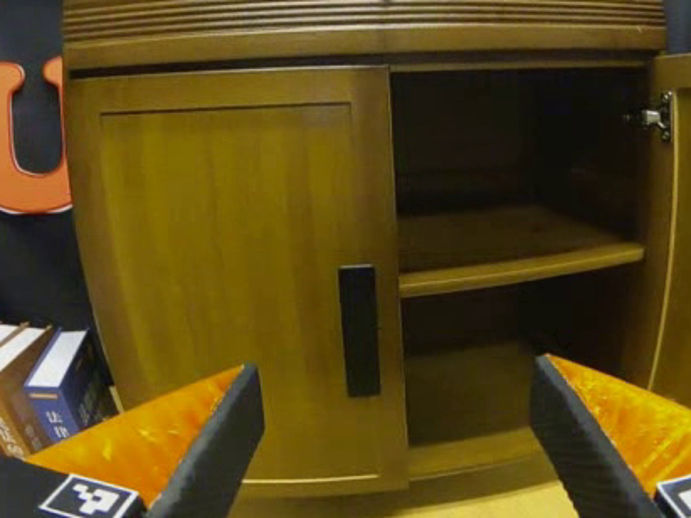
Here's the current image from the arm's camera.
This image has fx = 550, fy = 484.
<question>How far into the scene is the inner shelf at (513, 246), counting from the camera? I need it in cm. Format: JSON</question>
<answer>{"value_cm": 54.3}</answer>
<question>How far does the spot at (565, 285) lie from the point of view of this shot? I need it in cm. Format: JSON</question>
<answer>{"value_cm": 69.3}</answer>
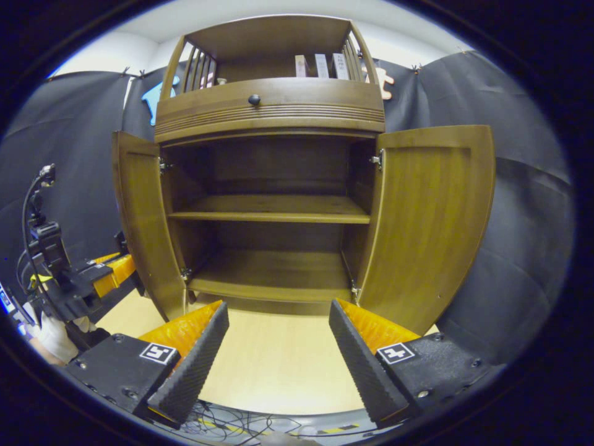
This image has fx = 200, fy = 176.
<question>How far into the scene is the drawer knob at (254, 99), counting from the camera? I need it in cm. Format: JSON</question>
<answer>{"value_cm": 34.2}</answer>
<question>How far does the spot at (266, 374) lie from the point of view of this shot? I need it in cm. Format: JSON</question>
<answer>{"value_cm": 34.7}</answer>
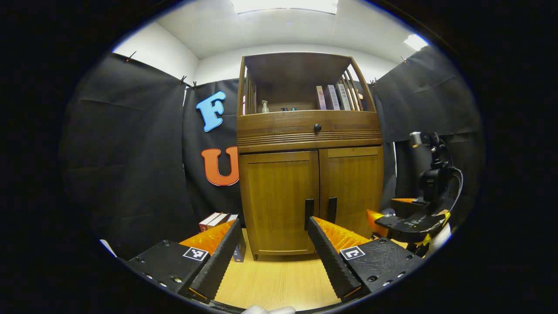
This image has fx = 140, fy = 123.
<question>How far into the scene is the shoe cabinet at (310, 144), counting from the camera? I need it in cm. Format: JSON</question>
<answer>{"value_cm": 44.4}</answer>
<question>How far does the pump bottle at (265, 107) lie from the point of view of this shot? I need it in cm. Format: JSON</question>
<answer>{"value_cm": 74.2}</answer>
